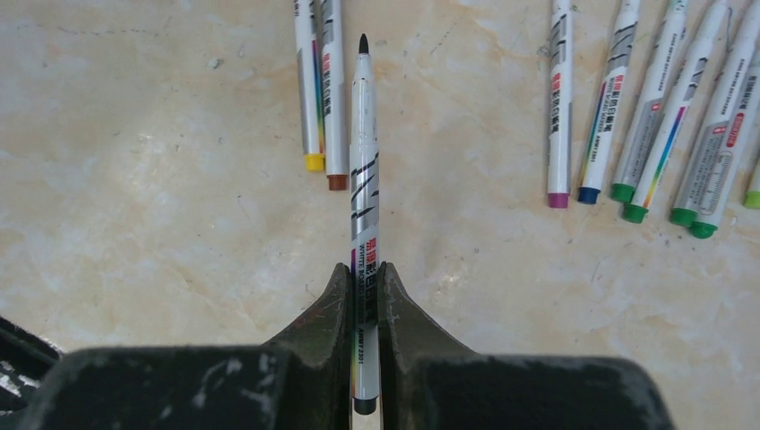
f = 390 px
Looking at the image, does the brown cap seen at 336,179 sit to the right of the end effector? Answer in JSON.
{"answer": false}

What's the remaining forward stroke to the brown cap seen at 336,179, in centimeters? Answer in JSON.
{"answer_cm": 5.7}

